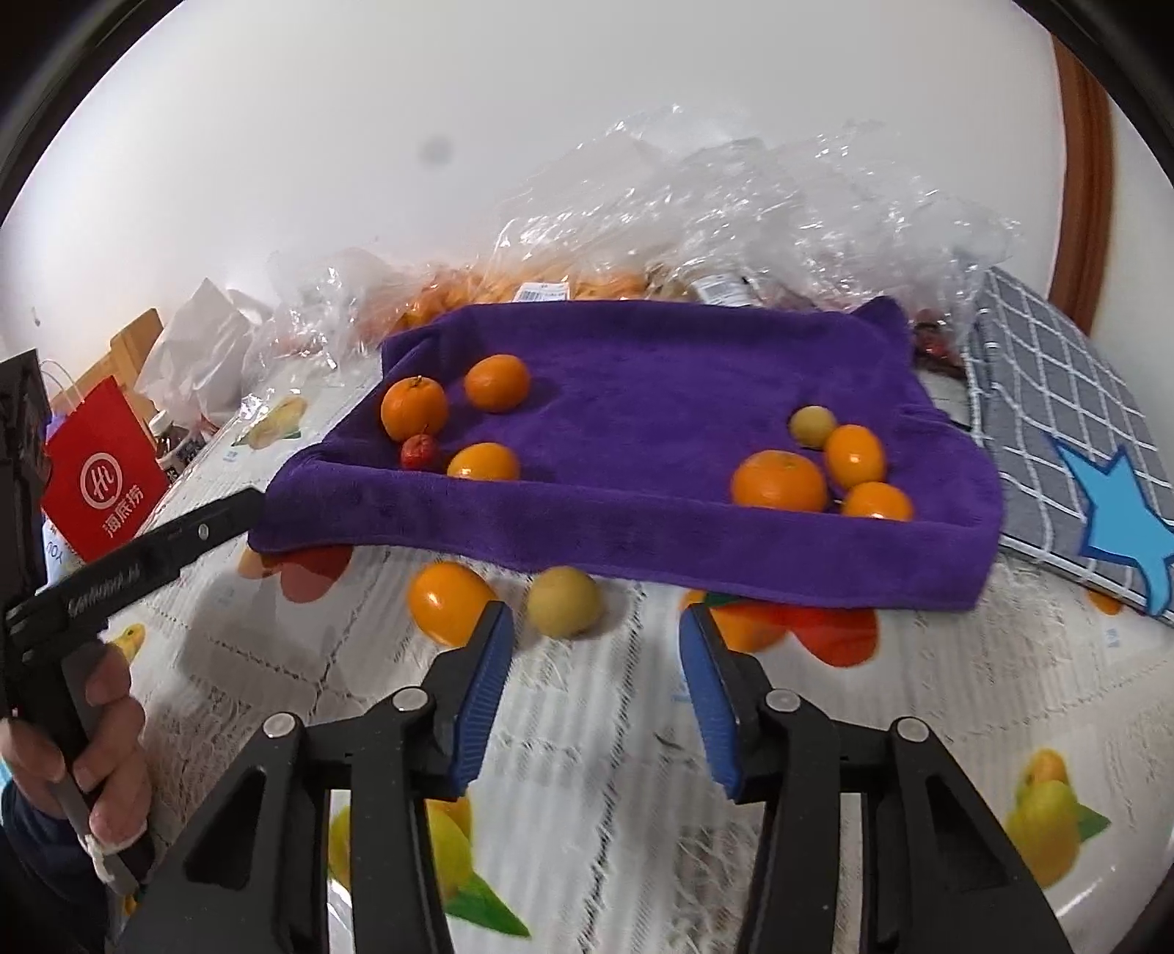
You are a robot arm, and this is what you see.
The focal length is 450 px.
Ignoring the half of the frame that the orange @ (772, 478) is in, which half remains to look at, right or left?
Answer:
Left
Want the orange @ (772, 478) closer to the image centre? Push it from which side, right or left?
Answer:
Right
